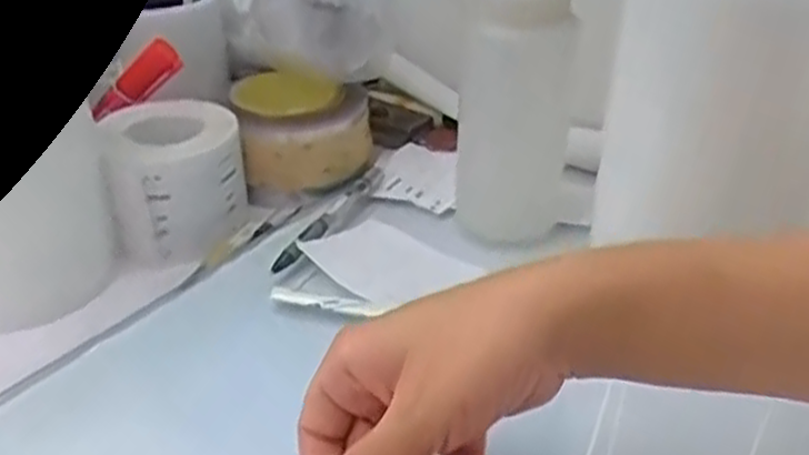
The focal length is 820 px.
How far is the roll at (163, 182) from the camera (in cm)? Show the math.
Edge pixels: (170, 100), (170, 265)
Real span across the view ≈ 10.8 cm
Span in the image = 265 − 100 = 165 px
Distance from the camera = focal length × real span / span in the image = 820 × 10.8 / 165 = 53.7 cm
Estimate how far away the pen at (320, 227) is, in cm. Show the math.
Edge pixels: (271, 273), (382, 170)
Real span across the view ≈ 10.1 cm
Span in the image = √((382 − 271)² + (273 − 170)²) = 151 px
Distance from the camera = focal length × real span / span in the image = 820 × 10.1 / 151 = 54.8 cm
